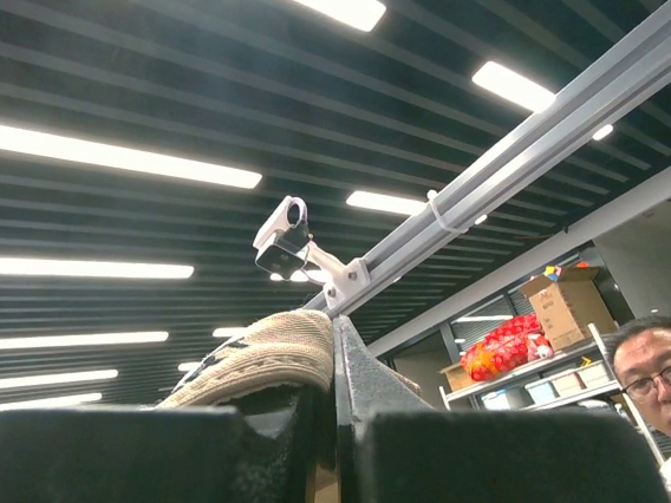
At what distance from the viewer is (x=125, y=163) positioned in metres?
1.95

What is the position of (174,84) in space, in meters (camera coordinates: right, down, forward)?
(-0.600, -0.621, 1.716)

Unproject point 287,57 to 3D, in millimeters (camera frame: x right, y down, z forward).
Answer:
(-177, -719, 1714)

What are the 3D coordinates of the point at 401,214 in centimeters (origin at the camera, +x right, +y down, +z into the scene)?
(42.8, -24.2, 301.1)

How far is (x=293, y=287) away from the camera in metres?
3.61

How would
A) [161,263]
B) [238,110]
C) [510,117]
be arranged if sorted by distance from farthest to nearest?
[161,263], [510,117], [238,110]

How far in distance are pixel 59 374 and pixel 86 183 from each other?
7.119ft

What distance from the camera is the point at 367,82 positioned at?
1.92 metres

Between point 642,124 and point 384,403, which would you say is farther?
point 642,124

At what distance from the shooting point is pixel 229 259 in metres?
2.96

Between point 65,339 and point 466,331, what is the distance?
3.24 m

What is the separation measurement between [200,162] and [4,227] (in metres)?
1.05

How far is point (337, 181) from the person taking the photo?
252.3cm

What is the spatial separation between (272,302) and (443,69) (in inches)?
89.74

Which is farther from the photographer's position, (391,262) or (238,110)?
(238,110)

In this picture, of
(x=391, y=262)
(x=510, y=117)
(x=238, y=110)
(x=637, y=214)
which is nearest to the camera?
(x=391, y=262)

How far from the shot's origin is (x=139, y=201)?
2.32 meters

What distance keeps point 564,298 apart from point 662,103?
4.435 feet

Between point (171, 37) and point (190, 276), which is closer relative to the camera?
point (171, 37)

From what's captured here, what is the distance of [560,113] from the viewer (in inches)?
12.10

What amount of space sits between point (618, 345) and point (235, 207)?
2002 mm

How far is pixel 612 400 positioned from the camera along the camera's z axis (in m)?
2.96

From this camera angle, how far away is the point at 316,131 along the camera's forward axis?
2119mm
